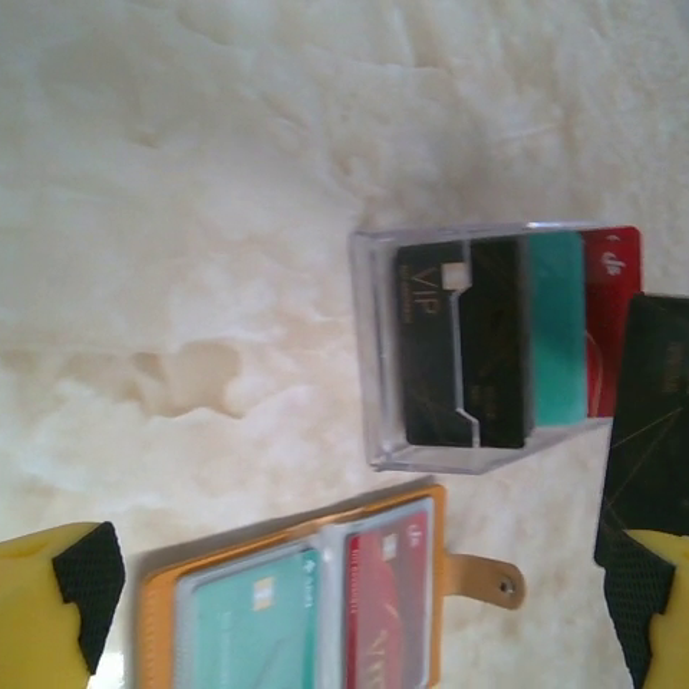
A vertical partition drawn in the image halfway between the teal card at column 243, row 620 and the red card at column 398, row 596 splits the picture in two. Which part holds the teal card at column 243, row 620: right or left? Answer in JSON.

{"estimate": "left"}

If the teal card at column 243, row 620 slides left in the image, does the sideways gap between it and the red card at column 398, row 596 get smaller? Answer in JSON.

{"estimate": "no"}

